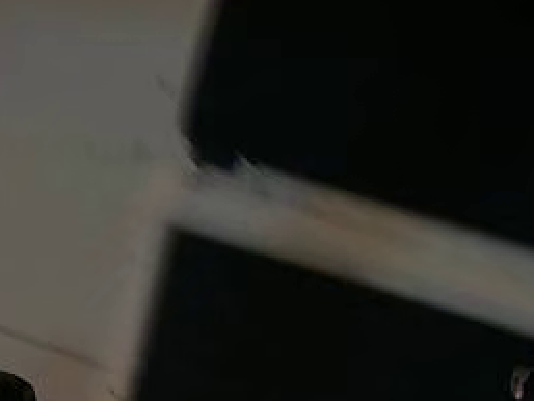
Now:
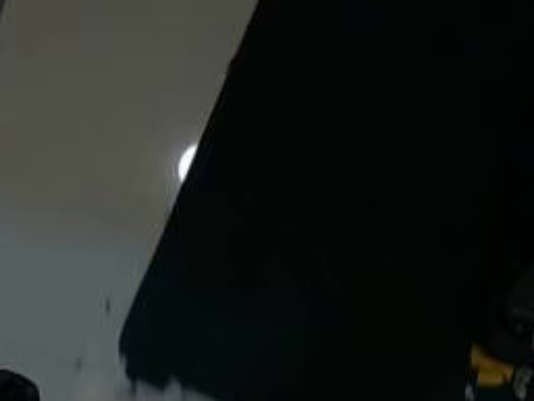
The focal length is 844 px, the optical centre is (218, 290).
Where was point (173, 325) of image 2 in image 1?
[235, 95]
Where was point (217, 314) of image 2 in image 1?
[282, 76]
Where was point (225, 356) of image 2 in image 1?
[296, 122]
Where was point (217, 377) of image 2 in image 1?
[289, 148]
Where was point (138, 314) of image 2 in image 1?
[195, 90]
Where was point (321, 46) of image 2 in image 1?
out of view
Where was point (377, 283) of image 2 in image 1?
[463, 11]
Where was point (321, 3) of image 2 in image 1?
out of view
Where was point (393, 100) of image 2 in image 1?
out of view
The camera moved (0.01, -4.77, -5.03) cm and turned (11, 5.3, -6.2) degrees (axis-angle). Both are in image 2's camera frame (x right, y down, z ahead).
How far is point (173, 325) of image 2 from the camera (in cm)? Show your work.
Same point in image 1: (235, 95)
Lens distortion: small
Without the rotation = (235, 95) rotated by (-11, -5.3, 6.2) degrees = (169, 259)
Parallax in y = 259 - 325 = -66 px
Pixels from centre = 259 - 290 = -31 px
Depth = (focal length * move down - pixels from centre * move ahead) / parallax = (844 * (-4.77) - (-31) * (-5.03)) / (-66) = (-4025.88 - 155.93) / (-66) = -4181.81 / (-66) = 63.4 cm
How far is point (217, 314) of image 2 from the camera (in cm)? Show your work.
Same point in image 1: (282, 76)
Lens distortion: small
Without the rotation = (282, 76) rotated by (-11, -5.3, 6.2) degrees = (216, 246)
Parallax in y = 246 - 314 = -68 px
Pixels from centre = 246 - 290 = -44 px
Depth = (focal length * move down - pixels from centre * move ahead) / parallax = (844 * (-4.77) - (-44) * (-5.03)) / (-68) = (-4025.88 - 221.32) / (-68) = -4247.2 / (-68) = 62.5 cm
